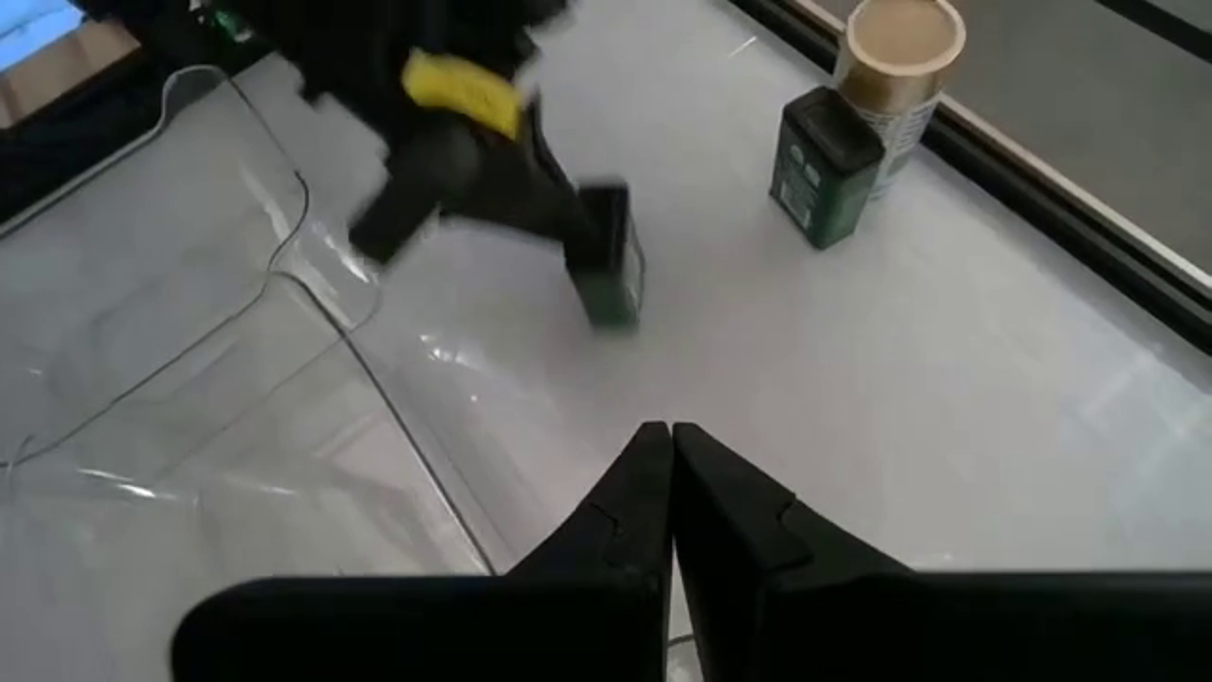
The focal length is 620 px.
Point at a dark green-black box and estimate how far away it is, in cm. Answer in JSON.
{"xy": [830, 148], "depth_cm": 32.8}
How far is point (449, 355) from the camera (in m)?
0.406
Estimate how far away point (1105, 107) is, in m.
1.372
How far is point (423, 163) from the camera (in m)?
0.222
